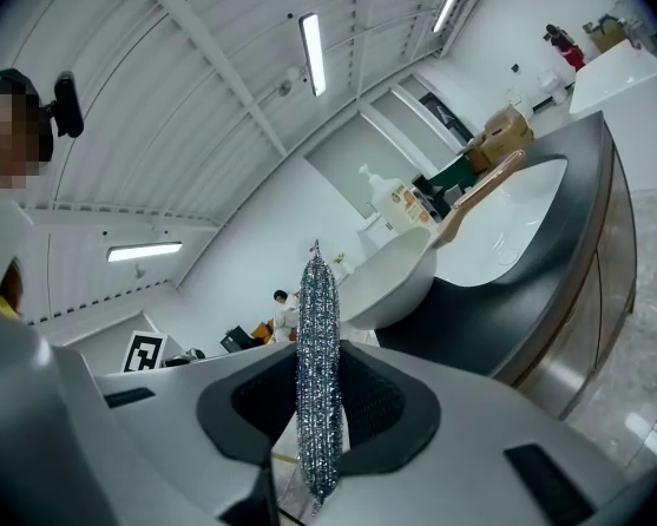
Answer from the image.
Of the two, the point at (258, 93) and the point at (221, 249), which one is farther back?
The point at (221, 249).
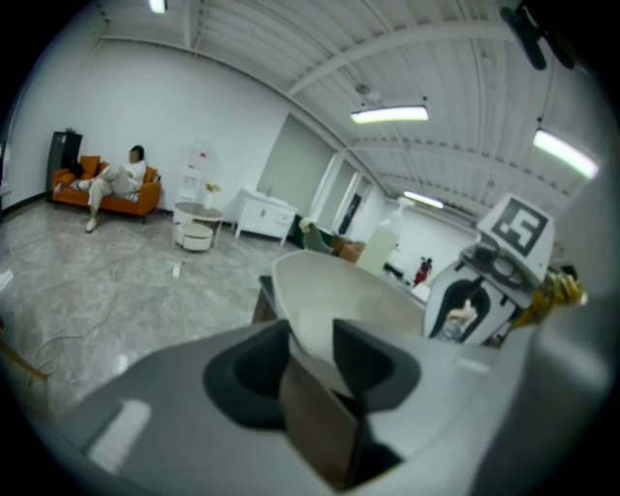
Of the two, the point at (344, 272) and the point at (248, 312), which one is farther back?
The point at (248, 312).
